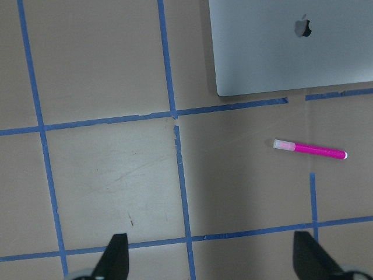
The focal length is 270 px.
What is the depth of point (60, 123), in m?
0.491
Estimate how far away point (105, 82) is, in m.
0.482
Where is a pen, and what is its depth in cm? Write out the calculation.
Location: (310, 149)
Opposite edges: (273, 143), (347, 155)
Apparent size = √((347 − 273)² + (155 − 143)²) = 75 px
Physical size ≈ 13.6 cm
Depth = focal length × physical size / apparent size = 270 × 13.6 / 75 = 49.0 cm
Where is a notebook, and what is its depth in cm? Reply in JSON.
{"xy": [291, 41], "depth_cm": 46.4}
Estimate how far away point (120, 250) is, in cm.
13.1
